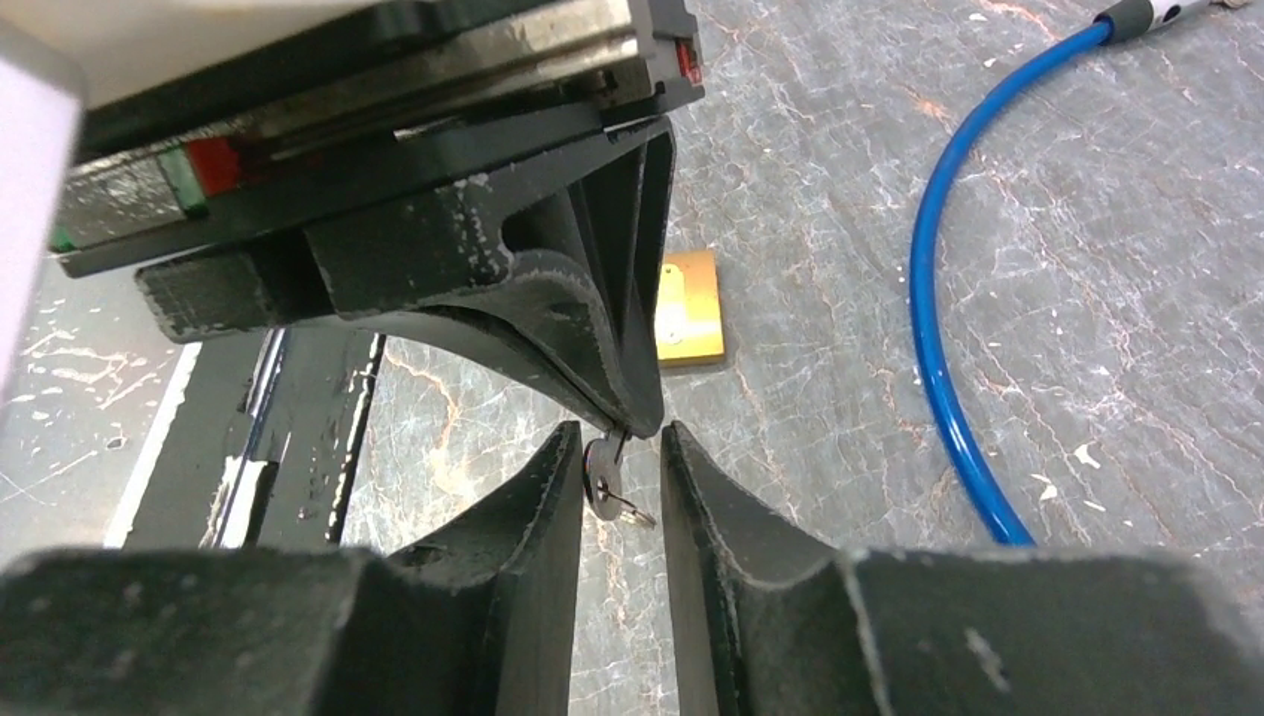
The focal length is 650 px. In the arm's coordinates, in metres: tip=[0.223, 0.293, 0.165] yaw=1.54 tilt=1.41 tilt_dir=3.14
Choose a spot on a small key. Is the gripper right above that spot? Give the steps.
Small key: at (602, 481)
Spot straight below the gripper: (622, 432)
Offset right in the image ≈ -0.006 m
Offset up in the image ≈ -0.008 m
Image right, in the arm's axes = (cos(yaw), sin(yaw)) = (cos(1.54), sin(1.54)) = (0.031, 1.000)
Image up, in the arm's axes = (-sin(yaw), cos(yaw)) = (-1.000, 0.031)
Move = offset right · image right + offset up · image up = -0.006 · (0.031, 1.000) + (-0.008) · (-1.000, 0.031) = (0.008, -0.006) m
Goal = tip + move = (0.223, 0.293) + (0.008, -0.006) = (0.231, 0.287) m
Length of the move = √(0.008² + (-0.006)²) = 0.010 m
Lined up (within 0.02 m)? 0.010 < 0.02, so yes
